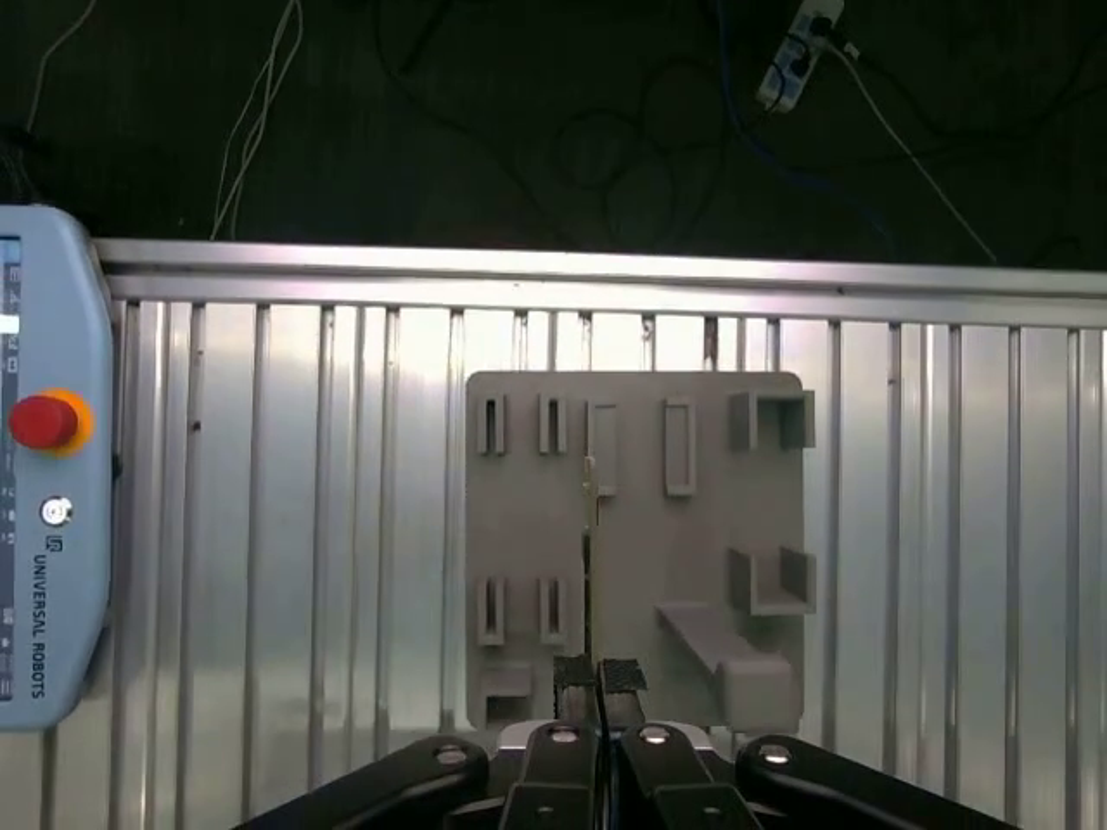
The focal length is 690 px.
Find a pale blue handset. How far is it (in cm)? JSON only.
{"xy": [56, 324], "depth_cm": 38.3}
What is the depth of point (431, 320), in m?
0.427
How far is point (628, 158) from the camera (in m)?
1.269
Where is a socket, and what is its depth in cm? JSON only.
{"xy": [801, 51], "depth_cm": 127.5}
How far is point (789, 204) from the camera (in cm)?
128.2
